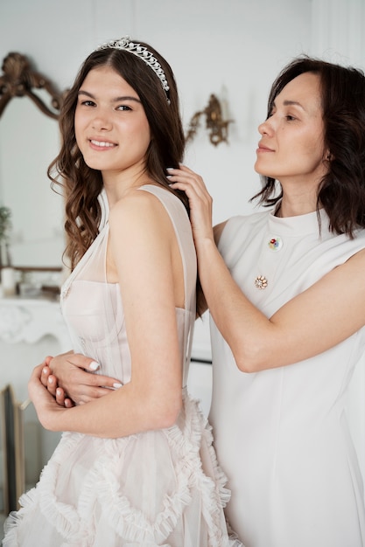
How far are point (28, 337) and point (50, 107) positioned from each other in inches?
61.6

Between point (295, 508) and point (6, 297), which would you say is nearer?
point (295, 508)

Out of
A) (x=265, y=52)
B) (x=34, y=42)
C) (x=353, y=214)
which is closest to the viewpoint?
(x=353, y=214)

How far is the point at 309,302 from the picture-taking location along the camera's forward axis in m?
1.33

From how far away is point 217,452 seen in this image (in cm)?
149

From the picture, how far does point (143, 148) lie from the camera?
151 centimetres

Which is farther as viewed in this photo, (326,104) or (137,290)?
(326,104)

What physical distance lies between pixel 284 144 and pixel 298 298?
0.43 m

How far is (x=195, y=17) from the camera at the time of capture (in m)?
3.14

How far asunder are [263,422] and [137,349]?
44 centimetres

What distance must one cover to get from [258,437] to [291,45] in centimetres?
221

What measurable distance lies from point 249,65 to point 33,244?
1853 millimetres

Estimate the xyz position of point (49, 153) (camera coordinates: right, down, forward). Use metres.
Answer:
(-0.88, -0.80, 3.71)

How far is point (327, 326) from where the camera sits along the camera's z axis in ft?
4.38

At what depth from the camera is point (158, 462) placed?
130cm

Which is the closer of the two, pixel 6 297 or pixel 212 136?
pixel 212 136

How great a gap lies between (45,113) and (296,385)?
2.86 m

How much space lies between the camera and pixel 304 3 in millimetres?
2848

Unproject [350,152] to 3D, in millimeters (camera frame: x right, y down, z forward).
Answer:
(441, -318, 1465)

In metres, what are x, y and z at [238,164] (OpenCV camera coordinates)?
(0.31, -0.61, 3.13)

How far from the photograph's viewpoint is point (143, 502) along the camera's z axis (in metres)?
1.23

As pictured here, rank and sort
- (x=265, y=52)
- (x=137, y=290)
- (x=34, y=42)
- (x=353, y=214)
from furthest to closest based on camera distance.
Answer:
(x=34, y=42) → (x=265, y=52) → (x=353, y=214) → (x=137, y=290)

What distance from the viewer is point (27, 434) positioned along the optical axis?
12.6 ft
